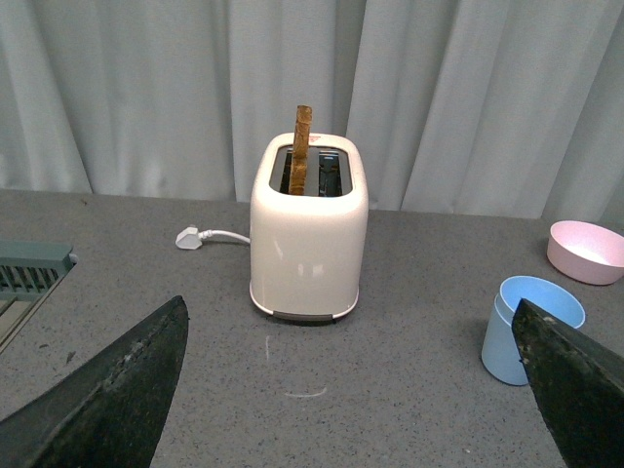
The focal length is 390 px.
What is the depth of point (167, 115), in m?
0.640
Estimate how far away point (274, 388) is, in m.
0.396
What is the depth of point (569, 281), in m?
0.577
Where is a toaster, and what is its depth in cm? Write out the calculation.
Location: (309, 240)
Edges: (250, 225), (365, 229)
Apparent size = √((365 - 250)² + (229 - 225)²) = 115 px
True size ≈ 12.2 cm
Distance from the camera = focal length × true size / apparent size = 390 × 12.2 / 115 = 41.4 cm
